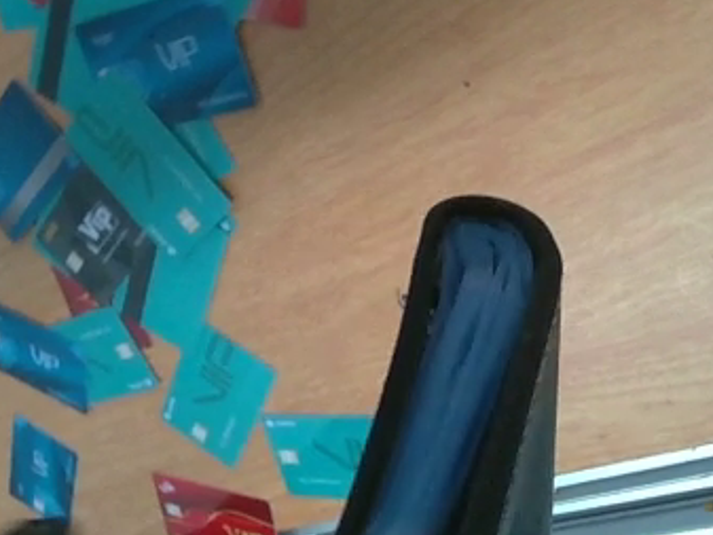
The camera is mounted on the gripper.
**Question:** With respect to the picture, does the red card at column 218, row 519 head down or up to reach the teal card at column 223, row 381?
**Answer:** up

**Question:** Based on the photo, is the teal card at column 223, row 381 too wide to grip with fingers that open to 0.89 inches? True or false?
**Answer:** true

